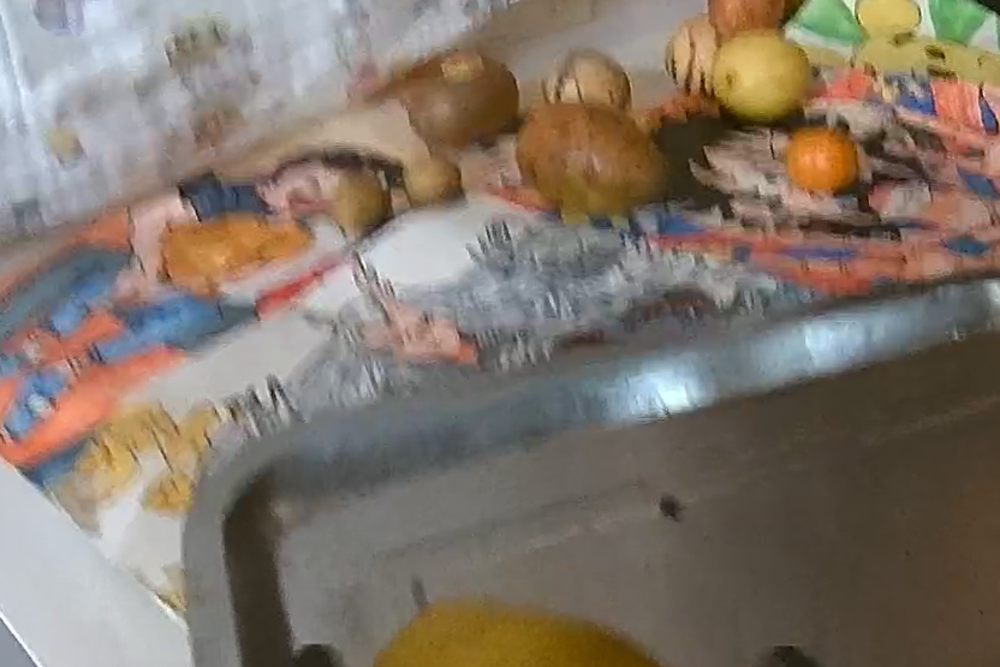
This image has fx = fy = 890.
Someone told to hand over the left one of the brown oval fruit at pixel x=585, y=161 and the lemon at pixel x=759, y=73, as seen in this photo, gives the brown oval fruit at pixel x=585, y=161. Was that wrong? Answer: no
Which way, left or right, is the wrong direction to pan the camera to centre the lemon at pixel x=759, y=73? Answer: left
